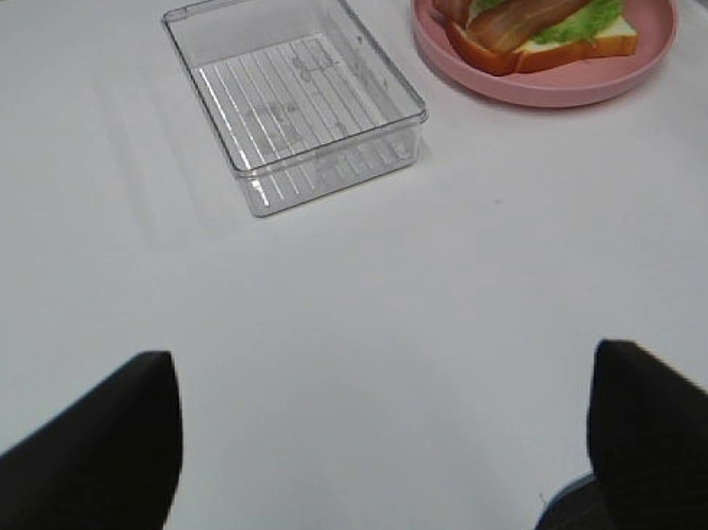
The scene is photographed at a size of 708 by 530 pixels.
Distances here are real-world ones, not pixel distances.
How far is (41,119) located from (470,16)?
337 millimetres

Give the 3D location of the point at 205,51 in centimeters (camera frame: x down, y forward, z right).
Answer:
(-17.1, 56.3, -11.8)

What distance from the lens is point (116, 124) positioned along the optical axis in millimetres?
529

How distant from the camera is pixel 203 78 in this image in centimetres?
56.0

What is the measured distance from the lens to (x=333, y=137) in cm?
51.4

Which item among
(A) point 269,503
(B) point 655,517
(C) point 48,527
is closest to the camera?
(C) point 48,527

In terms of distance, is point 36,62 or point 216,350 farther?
point 36,62

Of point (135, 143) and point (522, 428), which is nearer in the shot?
point (522, 428)

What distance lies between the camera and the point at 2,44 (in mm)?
593

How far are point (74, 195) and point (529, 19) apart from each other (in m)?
0.358

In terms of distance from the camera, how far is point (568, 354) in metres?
0.402

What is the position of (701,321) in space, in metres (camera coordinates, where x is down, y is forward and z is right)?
(0.032, 0.411, 0.200)

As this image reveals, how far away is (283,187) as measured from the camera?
461 millimetres

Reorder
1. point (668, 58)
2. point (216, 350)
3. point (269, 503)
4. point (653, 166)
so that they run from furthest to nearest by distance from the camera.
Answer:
1. point (668, 58)
2. point (653, 166)
3. point (216, 350)
4. point (269, 503)

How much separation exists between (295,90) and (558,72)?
20.5cm

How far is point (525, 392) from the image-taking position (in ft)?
1.279

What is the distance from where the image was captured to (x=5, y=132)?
52.9 centimetres

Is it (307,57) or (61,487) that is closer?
(61,487)

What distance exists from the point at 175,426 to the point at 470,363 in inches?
11.70

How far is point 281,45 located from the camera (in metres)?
0.582

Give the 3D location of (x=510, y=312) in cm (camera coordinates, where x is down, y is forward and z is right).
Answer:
(2.8, 42.0, 9.2)

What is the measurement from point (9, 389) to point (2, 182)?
164mm

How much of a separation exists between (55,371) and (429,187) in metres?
0.254
